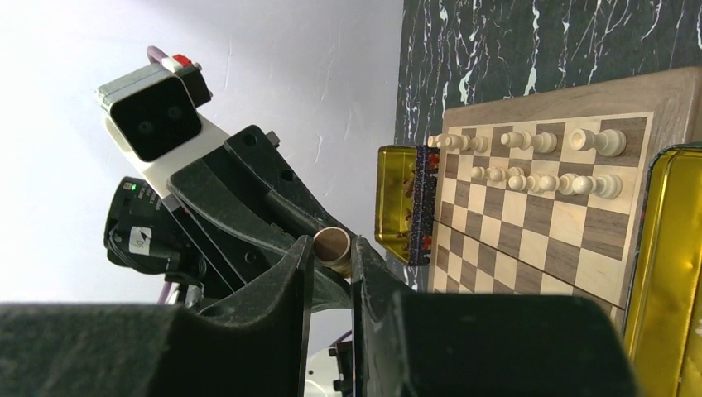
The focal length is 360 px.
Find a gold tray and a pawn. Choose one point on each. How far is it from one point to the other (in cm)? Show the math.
Gold tray: at (396, 156), depth ≈ 61.4 cm
Pawn: at (603, 186), depth ≈ 22.6 cm
Difference across the image ≈ 10.8 cm
Depth difference = 61.4 - 22.6 = 38.8 cm
Straight-line distance = √(difference across the image² + depth difference²) = √(10.8² + 38.8²) = 40.3 cm
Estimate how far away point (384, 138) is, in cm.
76.8
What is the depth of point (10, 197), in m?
0.647
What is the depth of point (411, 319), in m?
0.033
